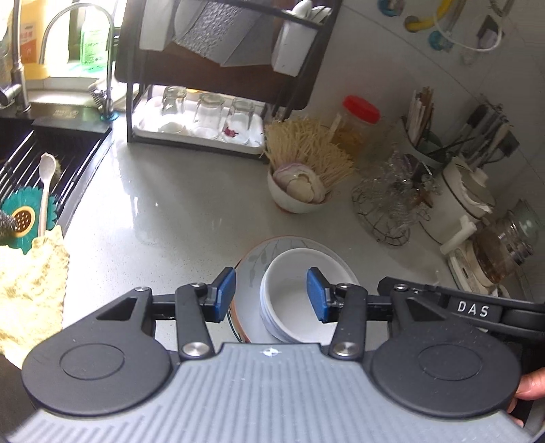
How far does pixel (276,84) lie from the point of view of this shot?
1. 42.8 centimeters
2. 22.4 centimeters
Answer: 1. 42.8 centimeters
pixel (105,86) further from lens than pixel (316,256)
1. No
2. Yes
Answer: 2. Yes
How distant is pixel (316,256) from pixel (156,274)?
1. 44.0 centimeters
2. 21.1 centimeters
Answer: 2. 21.1 centimeters
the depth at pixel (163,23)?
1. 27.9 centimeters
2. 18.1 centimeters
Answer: 1. 27.9 centimeters
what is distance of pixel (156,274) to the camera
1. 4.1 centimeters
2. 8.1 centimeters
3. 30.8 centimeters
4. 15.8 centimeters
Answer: 3. 30.8 centimeters
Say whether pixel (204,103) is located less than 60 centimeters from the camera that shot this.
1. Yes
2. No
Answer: 1. Yes
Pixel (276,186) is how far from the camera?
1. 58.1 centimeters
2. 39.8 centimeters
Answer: 2. 39.8 centimeters
